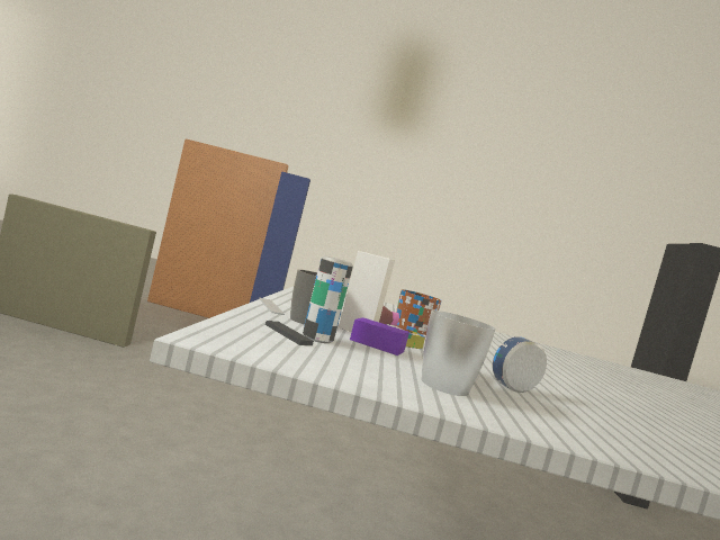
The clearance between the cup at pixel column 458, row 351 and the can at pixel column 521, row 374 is 71 mm.
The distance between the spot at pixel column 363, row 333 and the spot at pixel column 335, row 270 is 142 mm.
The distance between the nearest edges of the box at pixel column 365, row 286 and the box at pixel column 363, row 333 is 26 mm.
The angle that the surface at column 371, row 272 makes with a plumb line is 0 degrees.
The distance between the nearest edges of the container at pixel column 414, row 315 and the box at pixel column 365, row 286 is 165 mm.
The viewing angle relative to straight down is 87 degrees.
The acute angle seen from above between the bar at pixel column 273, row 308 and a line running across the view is 67 degrees.
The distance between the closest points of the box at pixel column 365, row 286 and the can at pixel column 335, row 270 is 111 mm.
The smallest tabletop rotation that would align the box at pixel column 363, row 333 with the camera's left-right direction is 20 degrees.
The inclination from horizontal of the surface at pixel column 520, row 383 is 90 degrees.
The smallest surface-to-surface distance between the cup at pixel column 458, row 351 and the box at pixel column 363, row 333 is 91 mm.
